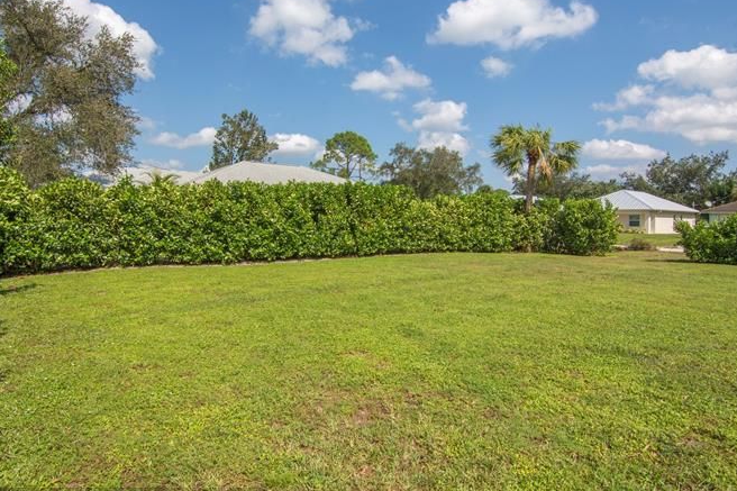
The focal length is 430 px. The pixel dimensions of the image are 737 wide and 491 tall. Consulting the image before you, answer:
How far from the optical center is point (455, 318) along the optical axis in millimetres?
5455

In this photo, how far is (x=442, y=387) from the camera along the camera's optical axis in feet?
11.1

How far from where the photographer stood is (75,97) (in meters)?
15.8

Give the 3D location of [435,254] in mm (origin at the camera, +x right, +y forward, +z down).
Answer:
(2145, 14299, 283)

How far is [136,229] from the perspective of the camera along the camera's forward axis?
962cm

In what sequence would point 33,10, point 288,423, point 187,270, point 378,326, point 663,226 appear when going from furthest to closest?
point 663,226, point 33,10, point 187,270, point 378,326, point 288,423

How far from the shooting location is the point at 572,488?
225cm

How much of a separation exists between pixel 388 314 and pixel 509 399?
8.57 feet

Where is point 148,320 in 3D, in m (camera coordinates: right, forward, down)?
(-2.62, 5.02, 0.90)

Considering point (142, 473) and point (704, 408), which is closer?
point (142, 473)

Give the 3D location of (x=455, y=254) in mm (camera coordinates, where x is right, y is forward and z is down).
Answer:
(2823, 14446, 284)

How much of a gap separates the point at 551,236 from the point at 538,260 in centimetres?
378

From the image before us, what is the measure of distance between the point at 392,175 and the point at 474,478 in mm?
43770

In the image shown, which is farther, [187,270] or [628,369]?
[187,270]

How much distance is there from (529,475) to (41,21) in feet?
65.4

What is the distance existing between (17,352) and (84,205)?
20.5 ft

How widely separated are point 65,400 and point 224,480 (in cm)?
154

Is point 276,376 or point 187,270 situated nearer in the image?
point 276,376

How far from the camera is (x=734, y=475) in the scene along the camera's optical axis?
2407mm

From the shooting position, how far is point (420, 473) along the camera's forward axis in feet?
7.62

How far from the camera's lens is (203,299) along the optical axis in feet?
20.7

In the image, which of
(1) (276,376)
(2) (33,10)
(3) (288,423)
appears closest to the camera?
(3) (288,423)

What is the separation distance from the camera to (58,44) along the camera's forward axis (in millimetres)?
15282
